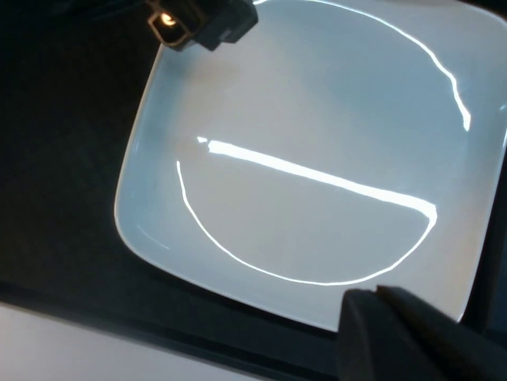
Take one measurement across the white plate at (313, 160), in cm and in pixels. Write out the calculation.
Physical size: about 24.8 cm
Opposite edges: (140, 106), (494, 189)
Size in pixels = sqrt((494 - 140)^2 + (189 - 106)^2) = 364 px
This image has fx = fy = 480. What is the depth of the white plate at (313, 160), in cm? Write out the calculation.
Depth = focal length * physical size / size in pixels = 480 * 24.8 / 364 = 32.7 cm
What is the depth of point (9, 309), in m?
0.319
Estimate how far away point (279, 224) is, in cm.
32.6
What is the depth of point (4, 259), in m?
0.320
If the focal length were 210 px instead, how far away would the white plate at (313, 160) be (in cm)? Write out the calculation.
Depth = focal length * physical size / size in pixels = 210 * 24.8 / 364 = 14.3 cm
